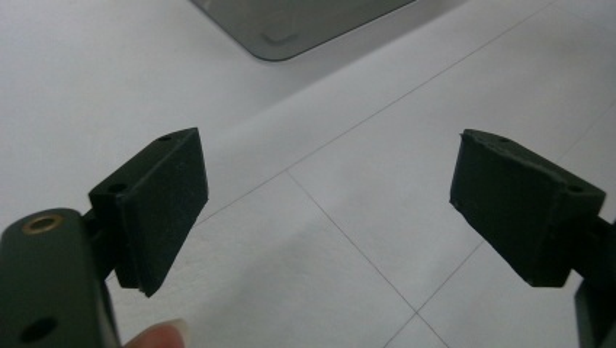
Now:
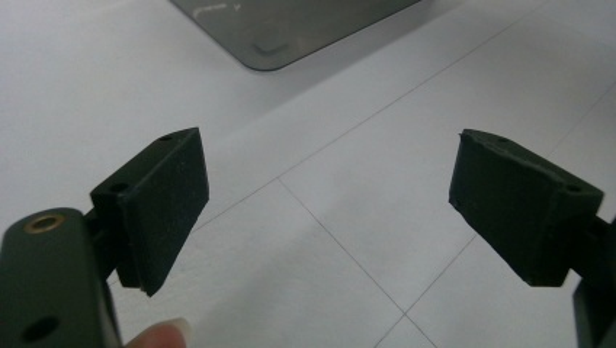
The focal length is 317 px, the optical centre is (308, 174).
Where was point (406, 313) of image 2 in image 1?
[417, 312]
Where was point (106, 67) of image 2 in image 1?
[112, 55]
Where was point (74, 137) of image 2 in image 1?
[79, 125]
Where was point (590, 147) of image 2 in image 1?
[611, 144]
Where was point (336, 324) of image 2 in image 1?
[345, 321]
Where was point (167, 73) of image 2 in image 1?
[174, 62]
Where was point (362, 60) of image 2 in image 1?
[373, 51]
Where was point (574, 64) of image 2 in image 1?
[594, 58]
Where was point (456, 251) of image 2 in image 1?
[470, 249]
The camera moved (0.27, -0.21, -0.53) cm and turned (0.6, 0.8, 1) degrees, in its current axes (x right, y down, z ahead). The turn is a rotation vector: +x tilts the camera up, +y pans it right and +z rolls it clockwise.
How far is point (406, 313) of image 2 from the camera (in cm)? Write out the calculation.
Same point in image 1: (417, 312)
Lens distortion: small
With the camera's turn undone = (417, 312) rotated by (-0.6, -0.8, -1) degrees = (415, 313)
Disparity in x = 415 - 406 = 9 px, too small to triangulate
Estimated depth ≈ 14.0 cm
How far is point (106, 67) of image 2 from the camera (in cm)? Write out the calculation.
Same point in image 1: (112, 55)
Lens distortion: small
With the camera's turn undone = (112, 55) rotated by (-0.6, -0.8, -1) degrees = (105, 61)
Disparity in y = 61 - 67 = -6 px, too small to triangulate
Estimated depth ≈ 22.1 cm
